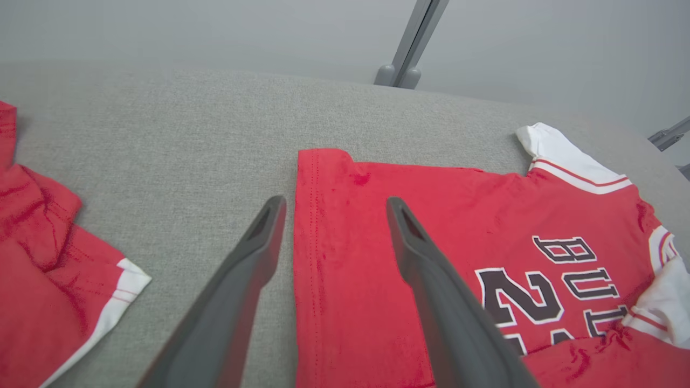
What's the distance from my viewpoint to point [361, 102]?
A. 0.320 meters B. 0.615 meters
A
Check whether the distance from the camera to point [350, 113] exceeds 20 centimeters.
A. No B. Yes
B
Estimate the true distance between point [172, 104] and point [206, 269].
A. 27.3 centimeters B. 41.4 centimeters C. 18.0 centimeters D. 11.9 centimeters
C
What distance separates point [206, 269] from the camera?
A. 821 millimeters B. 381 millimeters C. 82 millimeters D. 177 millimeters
D
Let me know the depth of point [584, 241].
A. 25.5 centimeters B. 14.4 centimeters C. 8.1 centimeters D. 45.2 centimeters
A
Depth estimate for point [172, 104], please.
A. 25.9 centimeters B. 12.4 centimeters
A
